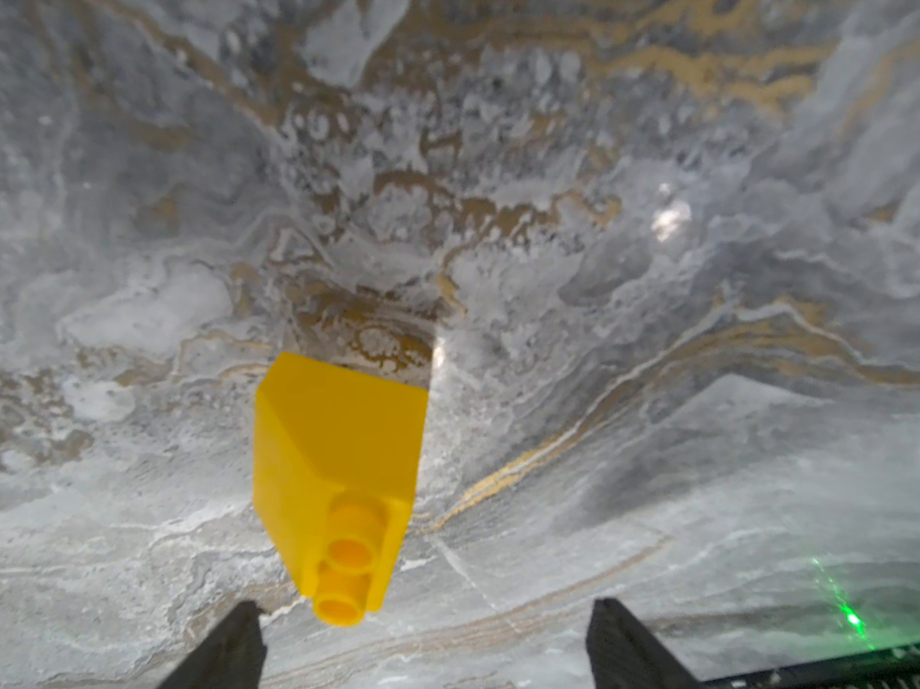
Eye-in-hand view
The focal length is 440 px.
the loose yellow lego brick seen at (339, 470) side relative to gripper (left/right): left
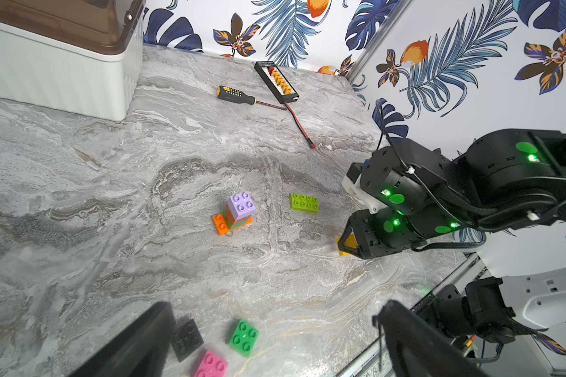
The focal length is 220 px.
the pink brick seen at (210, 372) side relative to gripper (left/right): left
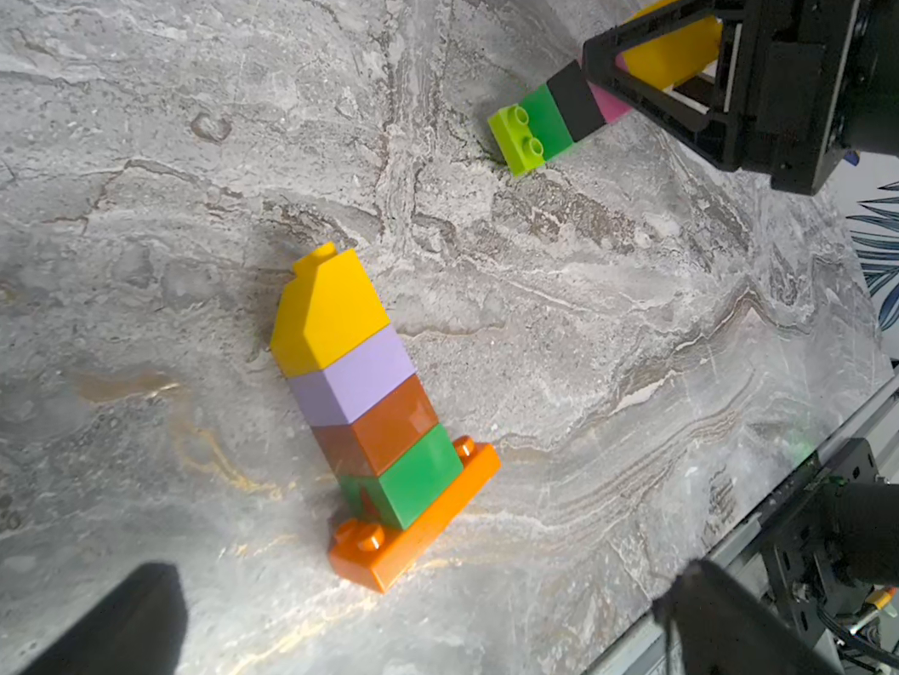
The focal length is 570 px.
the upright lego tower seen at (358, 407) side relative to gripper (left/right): left
